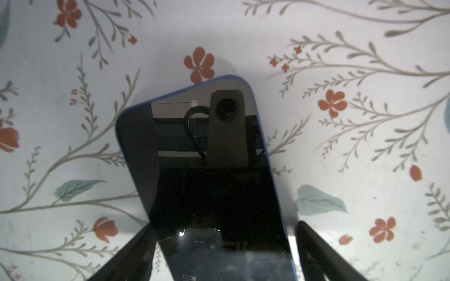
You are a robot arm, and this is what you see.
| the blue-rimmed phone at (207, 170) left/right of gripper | left |
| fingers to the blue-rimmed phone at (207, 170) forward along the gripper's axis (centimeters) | 1.1 |
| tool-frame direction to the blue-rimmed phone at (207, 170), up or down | up |
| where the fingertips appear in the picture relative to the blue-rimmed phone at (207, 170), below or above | below |
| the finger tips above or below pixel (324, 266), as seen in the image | above |
